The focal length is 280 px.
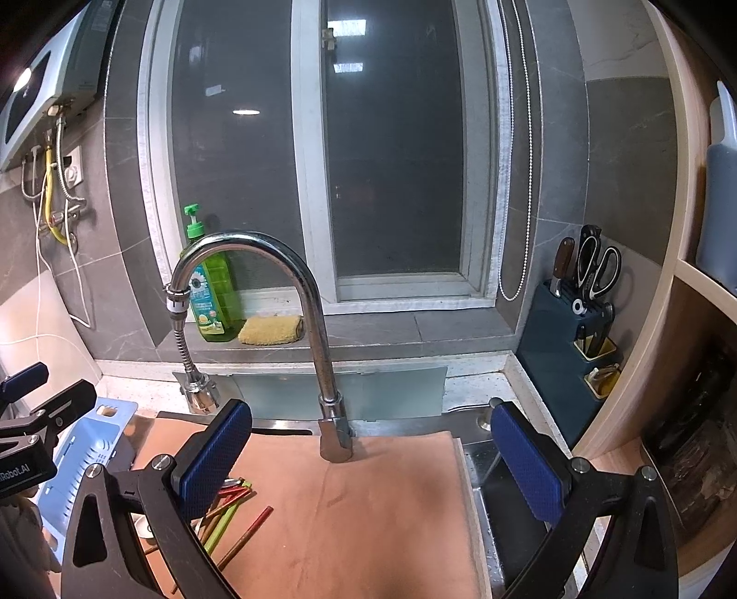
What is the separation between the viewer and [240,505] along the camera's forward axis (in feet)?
0.978

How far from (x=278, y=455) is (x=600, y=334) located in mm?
504

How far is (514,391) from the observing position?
504 millimetres

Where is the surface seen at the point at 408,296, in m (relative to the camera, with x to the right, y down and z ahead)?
(0.087, -0.052, 0.635)

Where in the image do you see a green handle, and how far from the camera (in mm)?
[222,525], 264 mm

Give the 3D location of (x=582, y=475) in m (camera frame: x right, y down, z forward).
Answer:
(0.062, 0.045, 0.056)

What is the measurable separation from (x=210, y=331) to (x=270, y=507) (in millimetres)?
377

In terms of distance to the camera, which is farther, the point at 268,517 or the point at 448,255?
the point at 448,255

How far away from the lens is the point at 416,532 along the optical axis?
27.0 centimetres

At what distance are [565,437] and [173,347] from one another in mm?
791

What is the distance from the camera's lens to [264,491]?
322 mm

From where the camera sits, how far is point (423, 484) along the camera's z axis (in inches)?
12.97

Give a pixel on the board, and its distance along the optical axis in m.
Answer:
(391, 507), 0.304 m

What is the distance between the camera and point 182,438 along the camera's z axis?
0.390 m

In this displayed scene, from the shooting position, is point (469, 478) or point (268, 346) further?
point (268, 346)

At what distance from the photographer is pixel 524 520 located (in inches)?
10.78

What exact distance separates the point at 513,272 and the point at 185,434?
0.703 m

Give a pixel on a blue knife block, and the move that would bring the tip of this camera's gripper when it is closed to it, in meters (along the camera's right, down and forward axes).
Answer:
(564, 336), offset (0.312, -0.010, 0.252)

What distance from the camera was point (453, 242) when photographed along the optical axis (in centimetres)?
60.1
